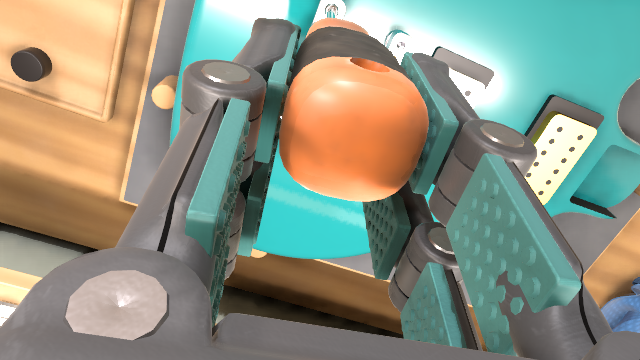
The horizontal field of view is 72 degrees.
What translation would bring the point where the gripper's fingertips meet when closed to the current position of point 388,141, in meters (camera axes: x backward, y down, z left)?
(0.040, 0.004, -0.010)

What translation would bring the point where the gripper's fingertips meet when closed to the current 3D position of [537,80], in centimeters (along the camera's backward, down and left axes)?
(-18.9, -6.0, -15.3)

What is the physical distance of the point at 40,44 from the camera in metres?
0.35

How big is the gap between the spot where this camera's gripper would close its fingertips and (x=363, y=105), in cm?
4.3

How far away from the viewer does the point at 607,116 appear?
1.088 feet

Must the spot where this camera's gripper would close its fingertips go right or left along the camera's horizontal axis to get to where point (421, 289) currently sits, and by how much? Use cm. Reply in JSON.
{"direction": "right", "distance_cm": 1.9}

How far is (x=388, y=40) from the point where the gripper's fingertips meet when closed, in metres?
0.19

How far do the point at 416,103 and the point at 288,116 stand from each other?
1.04 inches

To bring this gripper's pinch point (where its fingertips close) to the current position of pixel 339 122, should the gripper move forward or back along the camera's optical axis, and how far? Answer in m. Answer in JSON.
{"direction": "back", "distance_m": 0.042}

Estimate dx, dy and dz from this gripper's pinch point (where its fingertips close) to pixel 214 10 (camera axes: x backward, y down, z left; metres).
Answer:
(-0.164, -0.101, 0.074)

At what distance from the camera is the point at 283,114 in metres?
0.10

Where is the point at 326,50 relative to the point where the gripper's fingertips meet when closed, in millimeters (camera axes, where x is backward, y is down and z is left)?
(24, -19, 3)

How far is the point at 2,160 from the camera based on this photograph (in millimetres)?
408

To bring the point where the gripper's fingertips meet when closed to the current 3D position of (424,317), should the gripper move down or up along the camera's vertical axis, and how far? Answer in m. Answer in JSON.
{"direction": "down", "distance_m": 0.042}

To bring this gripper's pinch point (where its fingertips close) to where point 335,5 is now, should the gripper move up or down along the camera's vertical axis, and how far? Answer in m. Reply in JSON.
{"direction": "up", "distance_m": 0.099}

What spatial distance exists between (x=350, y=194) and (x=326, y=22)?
0.296 ft

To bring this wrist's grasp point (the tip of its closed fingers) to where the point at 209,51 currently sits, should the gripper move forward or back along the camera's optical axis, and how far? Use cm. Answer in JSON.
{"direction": "forward", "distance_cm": 17.7}

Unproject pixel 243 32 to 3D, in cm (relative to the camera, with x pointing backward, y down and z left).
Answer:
(-30.0, -10.0, 5.2)

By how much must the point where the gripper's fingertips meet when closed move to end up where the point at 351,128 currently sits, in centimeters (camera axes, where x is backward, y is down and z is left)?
(4.2, 0.1, -0.2)

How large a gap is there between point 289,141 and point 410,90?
2.7cm
